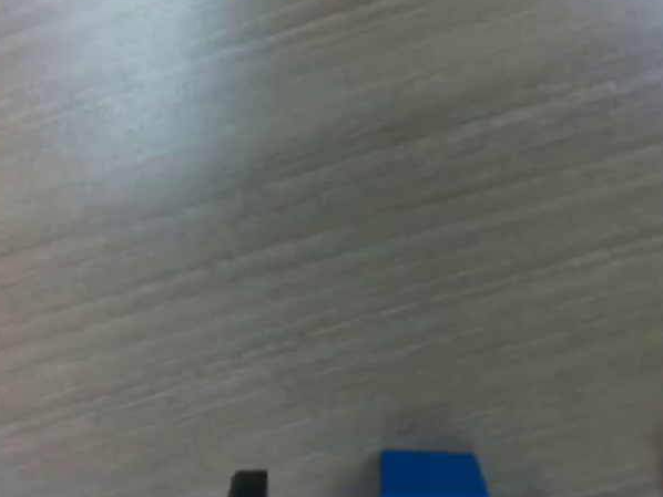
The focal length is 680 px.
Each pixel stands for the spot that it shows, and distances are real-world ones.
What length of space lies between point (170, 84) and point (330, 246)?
0.061 meters

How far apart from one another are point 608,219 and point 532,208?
0.019 m

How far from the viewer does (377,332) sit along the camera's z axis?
0.185 m

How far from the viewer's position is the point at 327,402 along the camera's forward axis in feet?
0.616

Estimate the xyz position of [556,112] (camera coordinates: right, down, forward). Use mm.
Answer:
(58, -35, 177)

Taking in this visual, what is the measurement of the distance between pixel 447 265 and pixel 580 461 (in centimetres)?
6.4

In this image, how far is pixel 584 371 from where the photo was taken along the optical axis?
183 millimetres

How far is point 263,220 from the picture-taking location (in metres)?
0.184

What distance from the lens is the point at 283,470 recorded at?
190mm

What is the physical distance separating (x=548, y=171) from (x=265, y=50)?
0.081 meters

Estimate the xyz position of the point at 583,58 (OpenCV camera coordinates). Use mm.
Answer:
(64, -49, 175)

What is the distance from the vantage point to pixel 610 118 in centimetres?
17.7

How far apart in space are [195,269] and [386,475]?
0.244ft

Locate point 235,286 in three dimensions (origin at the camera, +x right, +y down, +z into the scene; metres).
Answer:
(-0.026, 0.010, 0.186)

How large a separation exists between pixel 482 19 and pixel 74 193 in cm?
11.8

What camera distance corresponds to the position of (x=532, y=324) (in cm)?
18.3

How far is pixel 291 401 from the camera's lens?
188mm

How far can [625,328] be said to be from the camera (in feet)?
0.595
